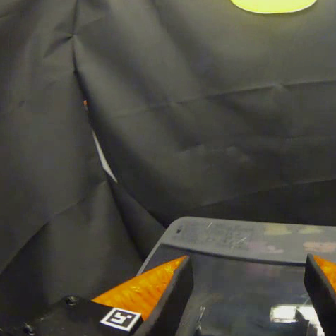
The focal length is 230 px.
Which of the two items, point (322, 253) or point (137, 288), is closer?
point (137, 288)

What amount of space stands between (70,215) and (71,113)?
12.77 inches

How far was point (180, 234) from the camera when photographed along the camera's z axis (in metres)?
0.35

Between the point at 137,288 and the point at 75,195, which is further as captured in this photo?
the point at 75,195

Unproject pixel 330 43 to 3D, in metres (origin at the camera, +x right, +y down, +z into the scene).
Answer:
(0.427, -0.440, 0.461)

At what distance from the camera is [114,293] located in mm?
100

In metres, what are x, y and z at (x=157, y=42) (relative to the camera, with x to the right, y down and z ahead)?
(-0.069, -0.417, 0.595)

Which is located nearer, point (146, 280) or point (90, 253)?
point (146, 280)

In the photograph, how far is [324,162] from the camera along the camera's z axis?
60.6cm

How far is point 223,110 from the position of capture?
0.65m

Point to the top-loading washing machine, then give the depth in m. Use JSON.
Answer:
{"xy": [282, 237], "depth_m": 0.279}

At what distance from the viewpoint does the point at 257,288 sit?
23.8cm

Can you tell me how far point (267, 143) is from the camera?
0.65 meters

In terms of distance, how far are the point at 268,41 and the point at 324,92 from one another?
24.7cm

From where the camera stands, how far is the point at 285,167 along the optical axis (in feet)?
2.17

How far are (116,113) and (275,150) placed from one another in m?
0.50

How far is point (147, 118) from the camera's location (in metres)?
0.68

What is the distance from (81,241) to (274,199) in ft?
2.13
